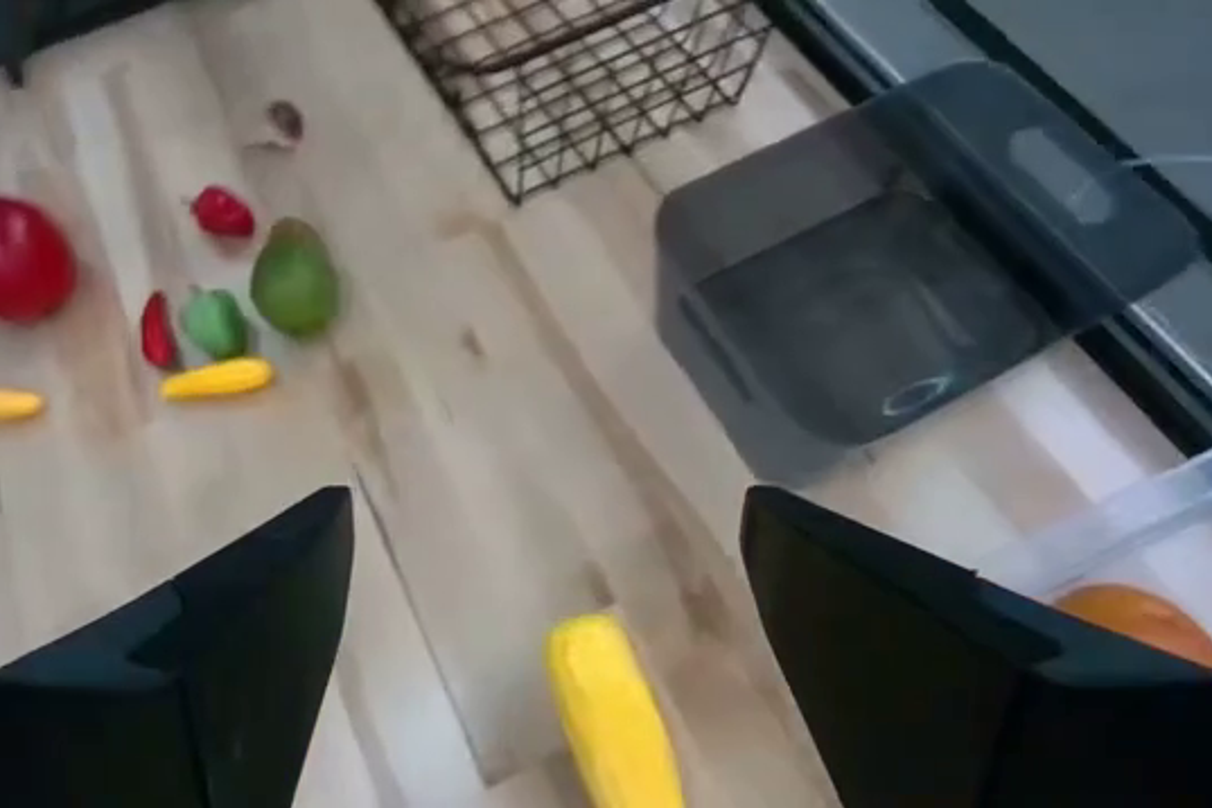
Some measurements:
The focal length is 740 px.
Check whether the width of the grey bin at (935, 233) is under 0.1 meters. (yes/no)

No.

What depth would a depth sensor at the camera report for the yellow vegetable at (615, 725) (meters)? Just the number.

0.288

How far apart, point to point, are the yellow vegetable at (615, 725) and the grey bin at (935, 233) (meters)? Just the number.

0.316

Of the grey bin at (935, 233) and the orange toy fruit at (1116, 608), which sits deeper in the scene?

grey bin

